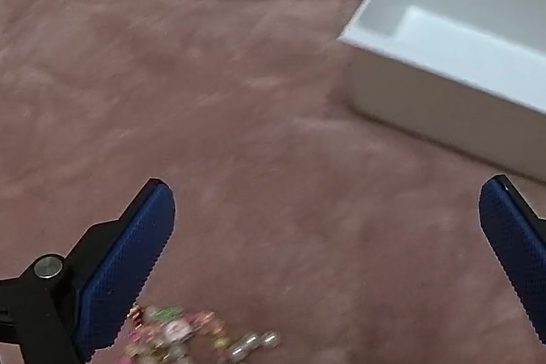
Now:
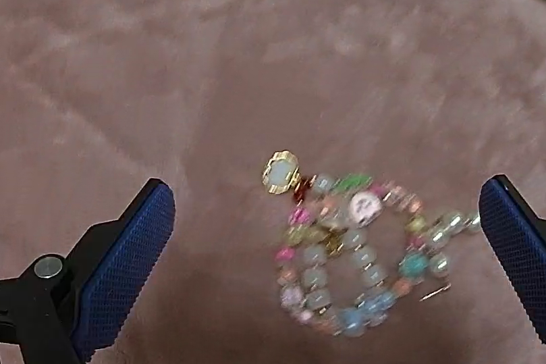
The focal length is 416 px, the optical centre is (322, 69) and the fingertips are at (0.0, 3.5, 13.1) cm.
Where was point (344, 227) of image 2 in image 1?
[167, 344]
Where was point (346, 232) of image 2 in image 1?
[171, 347]
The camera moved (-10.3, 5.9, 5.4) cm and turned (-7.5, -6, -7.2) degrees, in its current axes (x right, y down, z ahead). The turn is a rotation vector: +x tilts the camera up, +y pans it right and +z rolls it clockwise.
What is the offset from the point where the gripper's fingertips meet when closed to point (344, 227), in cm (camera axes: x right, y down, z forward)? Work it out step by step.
Same point in image 1: (167, 344)
Lens distortion: too large to triangulate
Estimated depth ≈ 17.9 cm
Right of the camera ≈ 1.0 cm
Down from the camera ≈ 7.2 cm
Offset = (right, down, depth) - fingertips = (1.0, 7.2, 17.9) - (0.0, 3.5, 13.1) = (1.0, 3.7, 4.8) cm
Between the fingers? no
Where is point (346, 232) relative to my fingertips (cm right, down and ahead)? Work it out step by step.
Same point in image 1: (171, 347)
Lens distortion: too large to triangulate
Estimated depth ≈ 17.8 cm
Right of the camera ≈ 1.1 cm
Down from the camera ≈ 7.4 cm
Offset = (right, down, depth) - fingertips = (1.1, 7.4, 17.8) - (0.0, 3.5, 13.1) = (1.1, 3.9, 4.7) cm
Between the fingers? no
